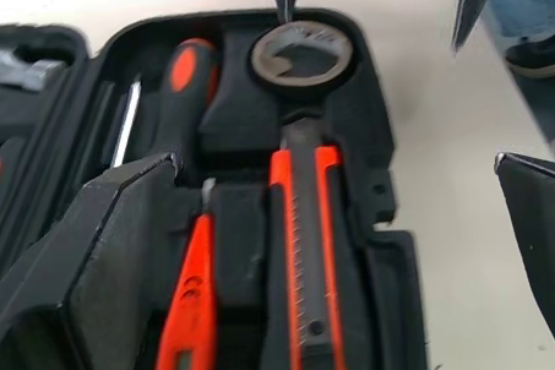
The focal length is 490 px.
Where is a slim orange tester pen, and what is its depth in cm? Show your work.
Pixel: (186, 328)
Edge pixels: (164, 323), (218, 332)
Apparent size = √((218 − 164)² + (332 − 323)²) = 55 px
True size ≈ 1.8 cm
Distance = focal length × true size ÷ apparent size = 490 × 1.8 ÷ 55 = 16.0 cm
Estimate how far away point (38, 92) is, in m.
0.246
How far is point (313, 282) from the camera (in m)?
0.175
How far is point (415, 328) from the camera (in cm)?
15.4
